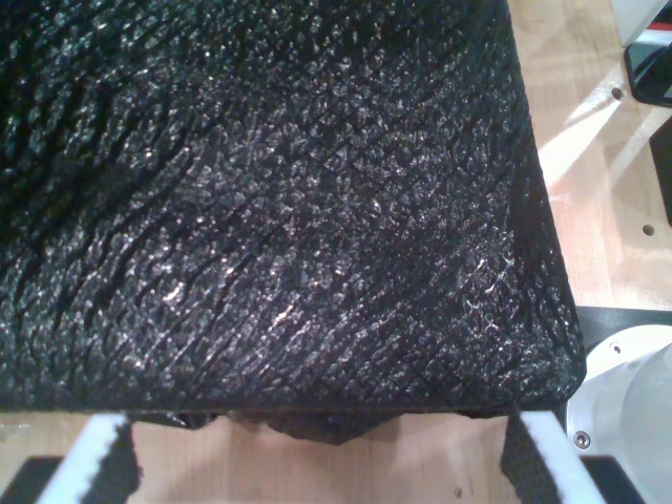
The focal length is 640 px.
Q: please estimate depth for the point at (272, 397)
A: 227 millimetres or so.
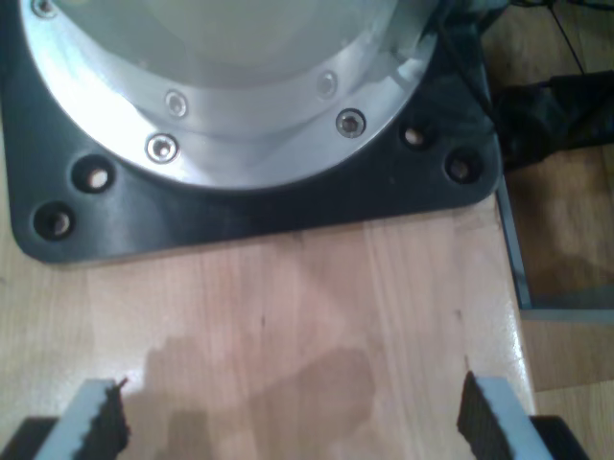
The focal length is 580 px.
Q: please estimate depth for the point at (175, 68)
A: 155 millimetres or so.
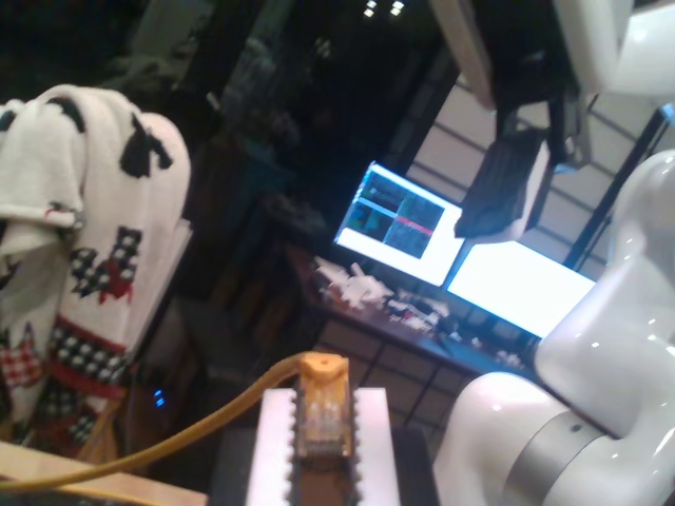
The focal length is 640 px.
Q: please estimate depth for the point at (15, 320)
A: 1085 millimetres or so.
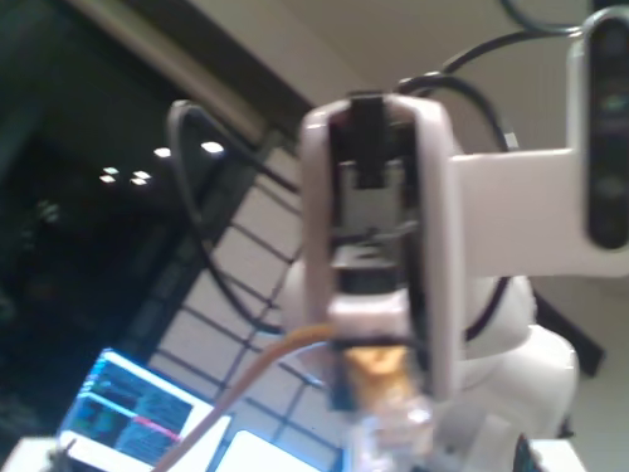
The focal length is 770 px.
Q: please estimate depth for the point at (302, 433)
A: 2801 millimetres or so.
